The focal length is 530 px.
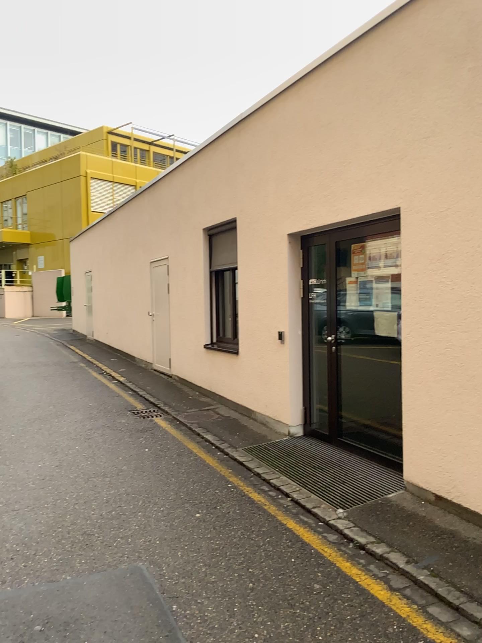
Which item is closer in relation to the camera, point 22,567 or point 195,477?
point 22,567

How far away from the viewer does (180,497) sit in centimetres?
414

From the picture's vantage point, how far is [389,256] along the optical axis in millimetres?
4559

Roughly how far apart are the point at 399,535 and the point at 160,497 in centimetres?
178

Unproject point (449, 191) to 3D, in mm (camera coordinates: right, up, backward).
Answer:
(1450, 855, -3691)

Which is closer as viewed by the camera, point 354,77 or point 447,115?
point 447,115

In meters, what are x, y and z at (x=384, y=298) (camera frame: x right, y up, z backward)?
(1.25, 0.14, -4.63)

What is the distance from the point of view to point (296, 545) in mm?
3375

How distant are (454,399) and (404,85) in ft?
7.78

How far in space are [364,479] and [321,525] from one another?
82 centimetres

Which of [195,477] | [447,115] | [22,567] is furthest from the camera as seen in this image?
[195,477]

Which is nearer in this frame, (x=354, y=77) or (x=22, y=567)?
(x=22, y=567)

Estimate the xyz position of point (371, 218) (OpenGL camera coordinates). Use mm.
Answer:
(1138, 829, -4609)

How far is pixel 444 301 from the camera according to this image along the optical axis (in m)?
3.76

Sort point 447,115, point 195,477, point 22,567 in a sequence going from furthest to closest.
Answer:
point 195,477 → point 447,115 → point 22,567

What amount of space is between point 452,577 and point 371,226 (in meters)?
2.87

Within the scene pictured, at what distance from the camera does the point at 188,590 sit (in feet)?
9.43

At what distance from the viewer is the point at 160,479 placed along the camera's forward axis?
4520mm

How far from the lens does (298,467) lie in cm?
475

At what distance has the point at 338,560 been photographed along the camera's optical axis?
3.18 metres

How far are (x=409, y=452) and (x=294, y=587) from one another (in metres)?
1.56

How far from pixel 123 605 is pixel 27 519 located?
1.25 meters

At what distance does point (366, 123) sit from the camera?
176 inches
